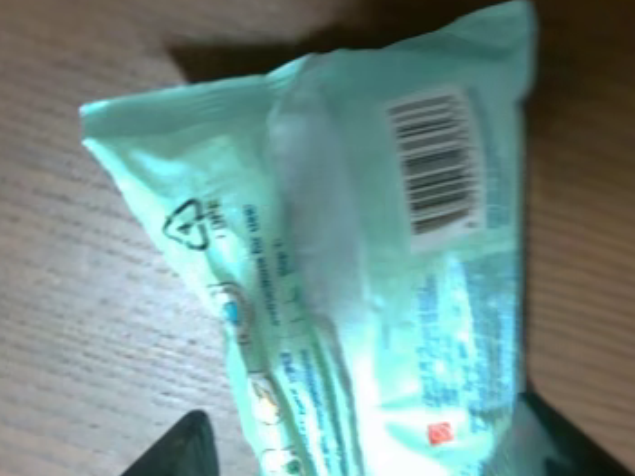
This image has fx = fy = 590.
Which would a vertical shutter slit moving right-to-left across the frame expose last, the barcode or the teal packet at column 319, row 178? -> The teal packet.
Gust hitting the barcode on its centre-facing side: would it move left or right in the photo? -> Right.
